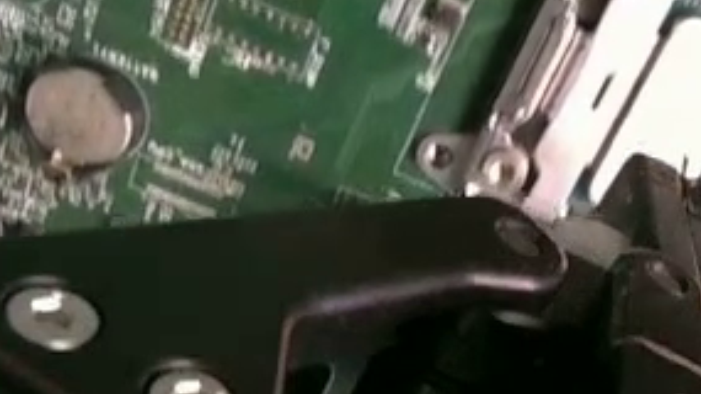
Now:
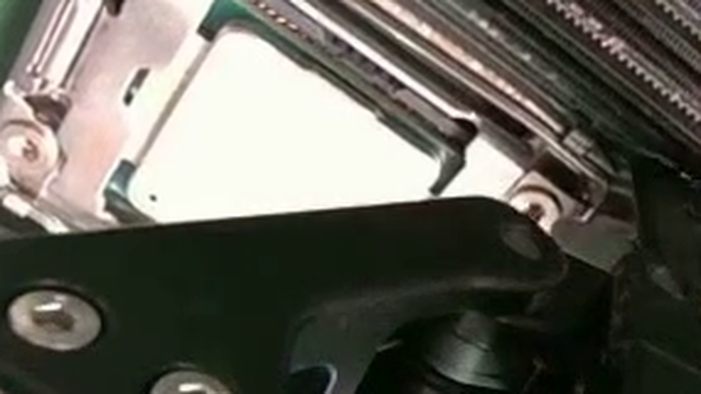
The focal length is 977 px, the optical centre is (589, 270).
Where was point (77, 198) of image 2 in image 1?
[544, 209]
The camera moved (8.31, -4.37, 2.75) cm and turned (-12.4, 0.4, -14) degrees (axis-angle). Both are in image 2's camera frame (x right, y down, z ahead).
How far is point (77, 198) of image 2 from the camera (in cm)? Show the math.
In image 1: (544, 209)
Lens distortion: small
Corrected for the turn = (544, 209) rotated by (12.4, -0.4, 14) degrees = (579, -18)
Parallax in x = 579 − 77 = 502 px
Pixels from centre = 579 − 589 = -10 px
Depth = (focal length × move right − pixels from centre × move ahead) ÷ parallax = (977 × 8.31 − (-10) × 2.75) ÷ 502 = (8118.87 − (-27.5)) ÷ 502 = 8146.37 ÷ 502 = 16.2 cm
